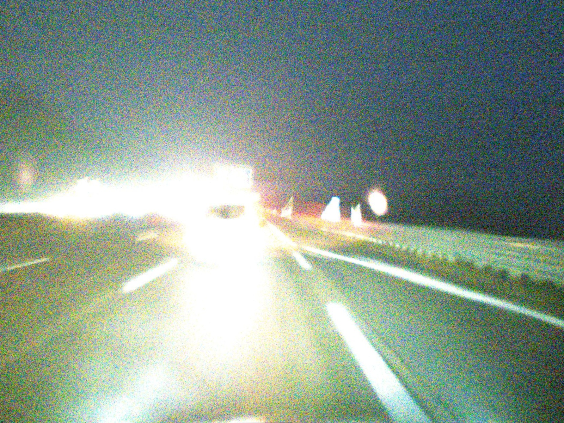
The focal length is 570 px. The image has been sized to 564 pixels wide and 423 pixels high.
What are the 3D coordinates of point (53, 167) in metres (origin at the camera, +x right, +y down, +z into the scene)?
(-12.35, -2.24, 30.65)

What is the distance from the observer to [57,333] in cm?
692

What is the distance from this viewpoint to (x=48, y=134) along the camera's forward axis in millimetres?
30413

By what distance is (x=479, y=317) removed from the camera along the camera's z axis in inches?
339

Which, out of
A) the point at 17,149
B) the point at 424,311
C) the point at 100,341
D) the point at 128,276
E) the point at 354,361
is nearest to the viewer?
the point at 354,361

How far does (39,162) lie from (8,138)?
1889 mm

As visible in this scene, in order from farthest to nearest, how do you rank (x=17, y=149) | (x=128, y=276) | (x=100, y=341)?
(x=17, y=149), (x=128, y=276), (x=100, y=341)

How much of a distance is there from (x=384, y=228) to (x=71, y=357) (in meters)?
26.2

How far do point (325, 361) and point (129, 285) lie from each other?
6282 millimetres

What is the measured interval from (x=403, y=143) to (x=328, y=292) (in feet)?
69.2

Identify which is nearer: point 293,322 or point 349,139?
point 293,322

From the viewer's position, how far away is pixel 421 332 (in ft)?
23.8

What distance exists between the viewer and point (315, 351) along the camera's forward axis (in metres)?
6.37

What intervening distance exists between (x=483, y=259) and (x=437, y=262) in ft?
7.94

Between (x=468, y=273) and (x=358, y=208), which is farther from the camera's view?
(x=358, y=208)

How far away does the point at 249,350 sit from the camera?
20.9ft

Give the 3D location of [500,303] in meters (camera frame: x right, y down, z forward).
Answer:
(3.88, 1.56, 10.14)

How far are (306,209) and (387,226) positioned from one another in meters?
16.1

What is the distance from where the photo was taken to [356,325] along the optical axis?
25.4 feet

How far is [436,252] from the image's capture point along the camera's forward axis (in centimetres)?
1886

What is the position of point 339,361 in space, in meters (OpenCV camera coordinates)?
(0.60, 1.48, 5.89)

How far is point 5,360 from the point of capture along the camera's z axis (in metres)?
5.66
